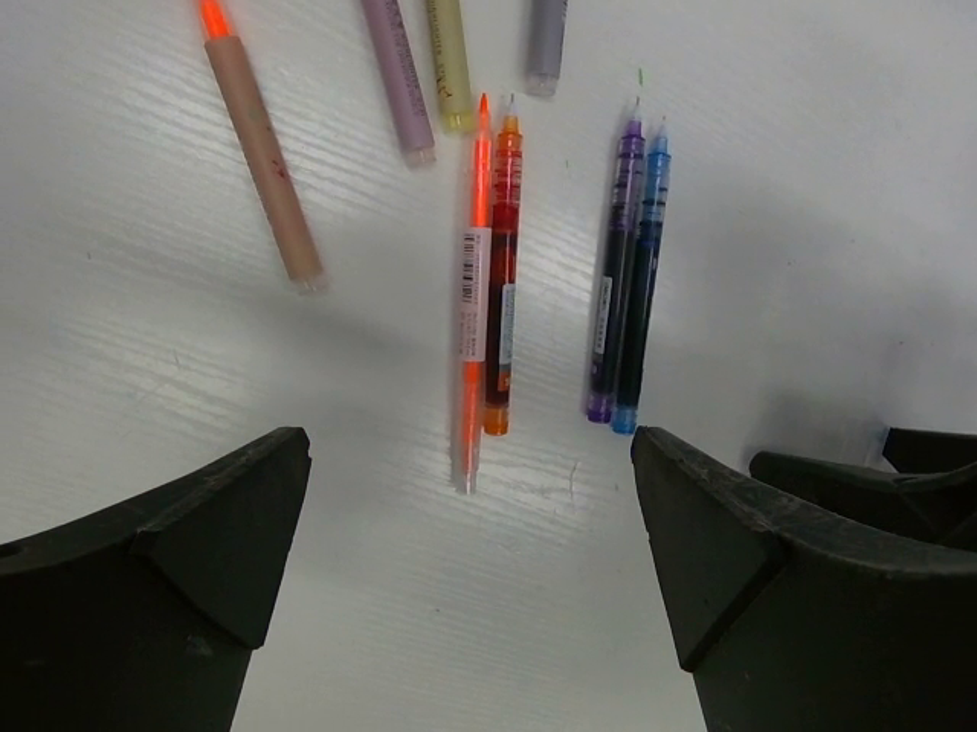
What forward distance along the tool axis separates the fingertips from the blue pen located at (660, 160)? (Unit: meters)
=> 0.12 m
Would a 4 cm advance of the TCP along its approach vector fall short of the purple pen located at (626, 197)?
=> yes
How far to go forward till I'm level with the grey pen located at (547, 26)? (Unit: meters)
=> 0.13 m
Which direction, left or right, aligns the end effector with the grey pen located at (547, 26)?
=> right
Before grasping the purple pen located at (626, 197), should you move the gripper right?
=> yes
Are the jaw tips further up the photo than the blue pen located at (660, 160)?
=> no
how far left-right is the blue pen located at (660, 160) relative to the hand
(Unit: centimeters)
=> right: 7 cm
